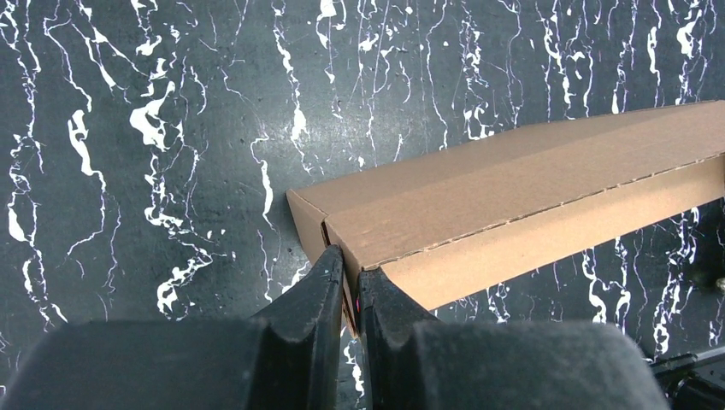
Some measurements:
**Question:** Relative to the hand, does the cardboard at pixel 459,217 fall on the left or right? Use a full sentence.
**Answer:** Horizontally, the cardboard at pixel 459,217 is offset from the gripper to the right.

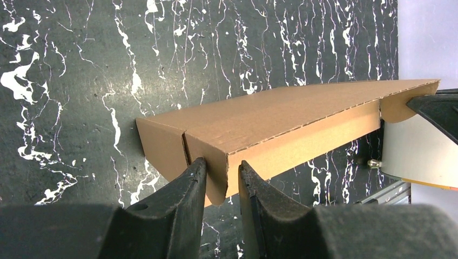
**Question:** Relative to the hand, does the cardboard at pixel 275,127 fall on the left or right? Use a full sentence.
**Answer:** Horizontally, the cardboard at pixel 275,127 is offset from the gripper to the right.

